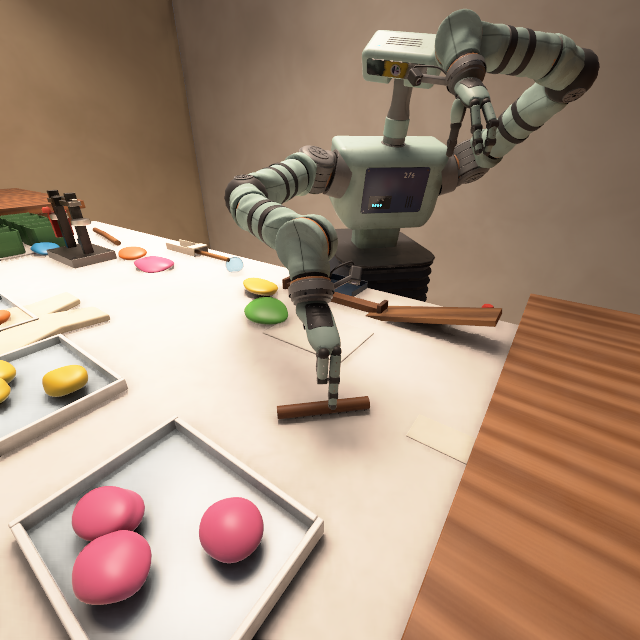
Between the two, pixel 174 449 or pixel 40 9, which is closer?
pixel 174 449

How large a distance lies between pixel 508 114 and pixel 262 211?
68.3 centimetres

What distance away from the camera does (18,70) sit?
2128 mm

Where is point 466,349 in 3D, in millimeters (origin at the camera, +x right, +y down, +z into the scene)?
(294, 59, 662)

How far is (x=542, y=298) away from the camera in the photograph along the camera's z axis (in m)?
0.861

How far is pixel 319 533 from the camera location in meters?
0.334

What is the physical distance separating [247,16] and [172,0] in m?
0.883

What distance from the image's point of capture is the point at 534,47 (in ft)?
1.938

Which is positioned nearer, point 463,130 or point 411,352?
point 411,352

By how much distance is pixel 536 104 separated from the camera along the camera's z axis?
2.391 feet

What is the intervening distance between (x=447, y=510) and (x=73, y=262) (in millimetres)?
1274

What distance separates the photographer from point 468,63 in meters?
0.549

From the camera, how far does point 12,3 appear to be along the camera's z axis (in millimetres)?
2032

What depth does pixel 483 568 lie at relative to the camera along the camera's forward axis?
308 mm

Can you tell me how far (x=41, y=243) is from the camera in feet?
4.123

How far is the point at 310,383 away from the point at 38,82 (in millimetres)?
3029

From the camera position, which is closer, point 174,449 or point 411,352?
point 174,449

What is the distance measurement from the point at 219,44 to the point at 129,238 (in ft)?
7.083

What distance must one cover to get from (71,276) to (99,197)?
211.7cm

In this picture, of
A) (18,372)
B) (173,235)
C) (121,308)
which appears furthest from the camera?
(173,235)

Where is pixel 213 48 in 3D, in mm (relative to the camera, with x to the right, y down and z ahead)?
(-863, -2200, 2670)

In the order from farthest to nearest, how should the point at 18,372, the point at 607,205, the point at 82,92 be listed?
1. the point at 82,92
2. the point at 607,205
3. the point at 18,372

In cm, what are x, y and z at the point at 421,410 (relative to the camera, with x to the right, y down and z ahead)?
(15.6, 14.0, 50.8)
